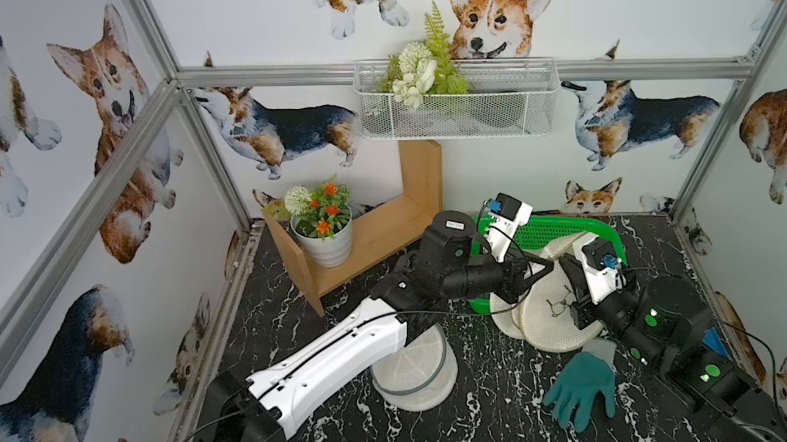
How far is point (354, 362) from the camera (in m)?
0.507
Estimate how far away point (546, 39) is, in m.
0.923
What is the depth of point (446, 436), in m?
0.870
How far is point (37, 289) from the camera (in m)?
0.585
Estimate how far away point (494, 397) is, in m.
0.925
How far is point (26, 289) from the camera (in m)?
0.583
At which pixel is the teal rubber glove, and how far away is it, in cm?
(589, 373), 95.2 cm
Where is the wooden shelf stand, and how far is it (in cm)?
(422, 179), 106.0 cm
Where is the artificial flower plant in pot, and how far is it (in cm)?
(321, 217), 94.2 cm
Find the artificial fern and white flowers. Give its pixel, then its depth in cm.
(419, 70), 80.4 cm
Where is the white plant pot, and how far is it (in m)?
(333, 251), 0.991 m
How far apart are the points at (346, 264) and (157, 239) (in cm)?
37.0
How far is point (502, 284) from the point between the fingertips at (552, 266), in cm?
10.4
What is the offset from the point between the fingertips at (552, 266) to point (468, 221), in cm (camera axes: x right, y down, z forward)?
-13.5, -6.1, -11.3
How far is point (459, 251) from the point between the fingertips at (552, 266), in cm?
19.6
